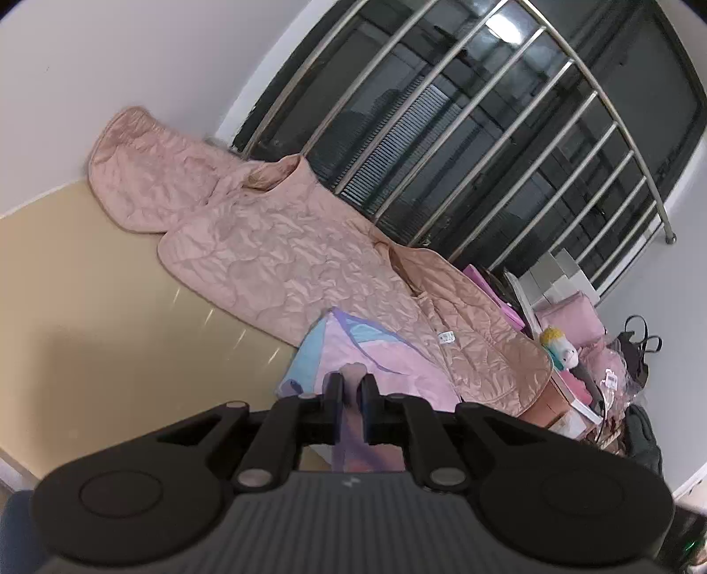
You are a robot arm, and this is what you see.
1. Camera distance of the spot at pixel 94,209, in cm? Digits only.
31.0
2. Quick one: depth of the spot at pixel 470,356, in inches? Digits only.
27.9
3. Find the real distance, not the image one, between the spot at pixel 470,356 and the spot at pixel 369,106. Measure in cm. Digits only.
69.6
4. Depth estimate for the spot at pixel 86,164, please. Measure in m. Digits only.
0.317
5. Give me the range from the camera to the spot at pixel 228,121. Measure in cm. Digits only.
80.3
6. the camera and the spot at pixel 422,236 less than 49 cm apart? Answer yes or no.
no
